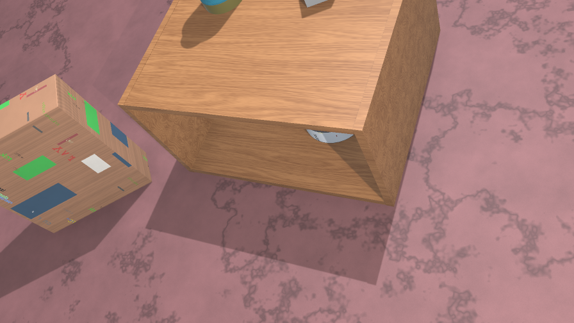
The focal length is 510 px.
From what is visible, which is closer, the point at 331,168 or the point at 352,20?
the point at 352,20

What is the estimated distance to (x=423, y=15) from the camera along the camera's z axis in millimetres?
609

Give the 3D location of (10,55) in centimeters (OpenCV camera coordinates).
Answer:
(-57.8, -22.2, 106.0)

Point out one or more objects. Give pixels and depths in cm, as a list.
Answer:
- box [63, 157]: 65.6 cm

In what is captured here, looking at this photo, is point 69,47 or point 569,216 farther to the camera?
point 69,47

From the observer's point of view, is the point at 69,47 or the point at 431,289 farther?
the point at 69,47

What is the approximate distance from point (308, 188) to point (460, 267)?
20.4 cm

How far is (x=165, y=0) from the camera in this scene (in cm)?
96.3

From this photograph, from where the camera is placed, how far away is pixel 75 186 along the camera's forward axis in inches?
27.80

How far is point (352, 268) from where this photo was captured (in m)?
0.582

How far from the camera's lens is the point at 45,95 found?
0.609 meters

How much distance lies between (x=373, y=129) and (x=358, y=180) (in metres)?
0.144

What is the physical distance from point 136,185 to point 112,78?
0.846 feet

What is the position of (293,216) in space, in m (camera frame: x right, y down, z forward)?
(0.009, 0.070, 0.641)

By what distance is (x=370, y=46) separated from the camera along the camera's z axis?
0.507 meters

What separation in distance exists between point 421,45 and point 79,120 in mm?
431

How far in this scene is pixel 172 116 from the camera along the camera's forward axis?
674 mm

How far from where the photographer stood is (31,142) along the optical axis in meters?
0.620
